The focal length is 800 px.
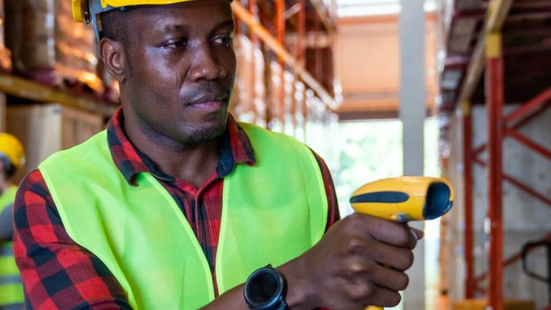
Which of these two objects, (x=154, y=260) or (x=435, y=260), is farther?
(x=435, y=260)

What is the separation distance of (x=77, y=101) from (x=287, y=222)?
596 cm

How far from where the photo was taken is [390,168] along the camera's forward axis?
27719 mm

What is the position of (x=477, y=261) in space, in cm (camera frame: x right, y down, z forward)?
(239, 127, 967)

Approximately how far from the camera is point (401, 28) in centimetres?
909

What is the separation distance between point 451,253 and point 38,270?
10159mm

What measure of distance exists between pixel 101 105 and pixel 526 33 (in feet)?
13.9

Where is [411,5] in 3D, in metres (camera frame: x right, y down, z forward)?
(1.51, -1.66, 9.16)

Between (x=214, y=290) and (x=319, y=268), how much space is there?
0.44 metres

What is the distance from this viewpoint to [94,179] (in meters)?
1.60

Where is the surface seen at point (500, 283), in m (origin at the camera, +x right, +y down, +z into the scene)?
(1.39, 0.80, 5.05)

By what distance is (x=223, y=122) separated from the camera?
1656 millimetres

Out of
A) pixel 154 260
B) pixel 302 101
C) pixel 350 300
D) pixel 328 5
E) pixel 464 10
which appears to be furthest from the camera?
pixel 328 5

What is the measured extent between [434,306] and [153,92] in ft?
47.4

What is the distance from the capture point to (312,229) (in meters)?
1.75

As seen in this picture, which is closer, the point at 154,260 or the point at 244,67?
the point at 154,260

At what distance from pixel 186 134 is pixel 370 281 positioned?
62cm

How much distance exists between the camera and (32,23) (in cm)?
628

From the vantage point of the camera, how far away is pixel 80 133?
24.0 ft

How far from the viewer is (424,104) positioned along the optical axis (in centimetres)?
909

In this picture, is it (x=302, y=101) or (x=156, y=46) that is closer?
(x=156, y=46)

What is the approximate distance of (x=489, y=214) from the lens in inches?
202

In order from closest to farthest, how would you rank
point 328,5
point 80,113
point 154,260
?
point 154,260, point 80,113, point 328,5
